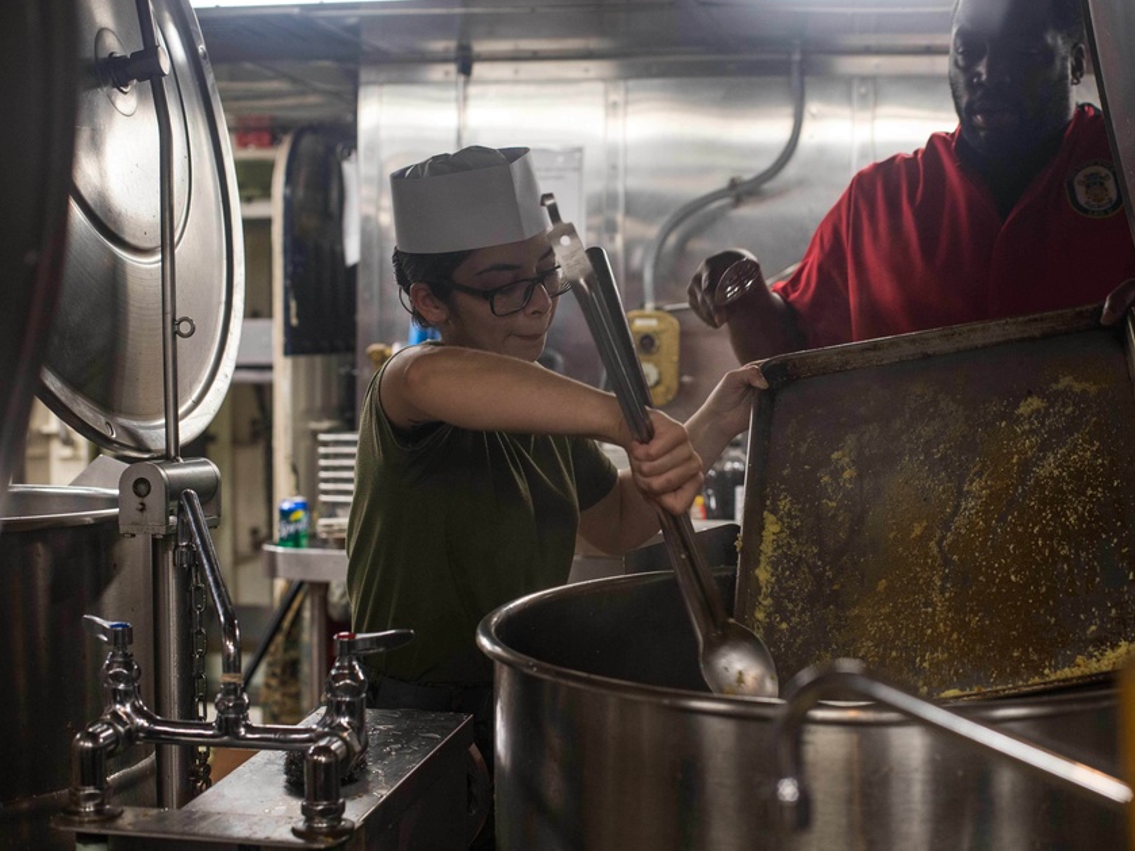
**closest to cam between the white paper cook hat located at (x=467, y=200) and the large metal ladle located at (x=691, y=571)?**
The large metal ladle is closest.

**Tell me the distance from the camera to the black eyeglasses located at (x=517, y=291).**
243 cm or so.

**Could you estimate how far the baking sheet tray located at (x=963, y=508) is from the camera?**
Looks like 207 cm.

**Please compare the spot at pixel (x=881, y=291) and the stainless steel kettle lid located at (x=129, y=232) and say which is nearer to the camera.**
The closer one is the stainless steel kettle lid located at (x=129, y=232).

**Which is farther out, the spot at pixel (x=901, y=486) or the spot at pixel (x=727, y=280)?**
It would be the spot at pixel (x=727, y=280).

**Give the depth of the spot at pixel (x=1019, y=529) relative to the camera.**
I'd estimate 203 cm.

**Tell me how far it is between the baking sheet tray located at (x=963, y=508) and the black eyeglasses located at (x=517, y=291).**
Roughly 74 cm in a straight line.

